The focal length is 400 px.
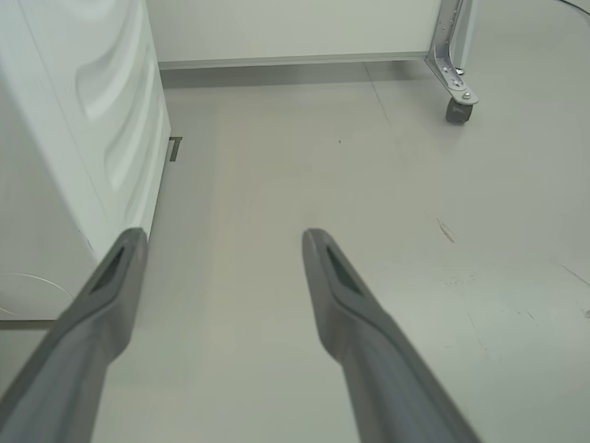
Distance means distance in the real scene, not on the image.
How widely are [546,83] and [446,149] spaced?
0.386m

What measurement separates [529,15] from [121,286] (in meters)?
1.515

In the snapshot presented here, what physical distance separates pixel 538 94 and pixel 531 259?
492 mm

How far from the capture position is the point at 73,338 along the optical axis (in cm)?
6.5

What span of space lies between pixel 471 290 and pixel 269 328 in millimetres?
279

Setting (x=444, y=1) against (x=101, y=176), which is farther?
(x=444, y=1)

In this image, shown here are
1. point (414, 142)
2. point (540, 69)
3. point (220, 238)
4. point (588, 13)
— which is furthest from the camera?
point (588, 13)

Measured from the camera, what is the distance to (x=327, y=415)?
0.450 meters

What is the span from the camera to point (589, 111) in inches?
36.29

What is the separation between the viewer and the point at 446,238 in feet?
2.150

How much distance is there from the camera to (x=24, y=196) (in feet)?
0.974

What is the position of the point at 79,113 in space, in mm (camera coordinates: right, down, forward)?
(-194, -99, 329)

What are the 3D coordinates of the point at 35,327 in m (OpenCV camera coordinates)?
(-0.334, 0.141, 0.465)

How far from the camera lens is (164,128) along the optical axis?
0.682m

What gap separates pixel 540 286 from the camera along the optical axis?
61.0 cm

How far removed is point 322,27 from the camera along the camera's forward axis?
83.2 cm

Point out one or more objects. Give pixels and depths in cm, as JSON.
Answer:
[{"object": "caster", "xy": [455, 108], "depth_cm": 84.4}, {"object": "washing machine", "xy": [32, 75], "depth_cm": 24.9}]

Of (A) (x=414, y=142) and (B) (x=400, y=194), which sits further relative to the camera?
(A) (x=414, y=142)
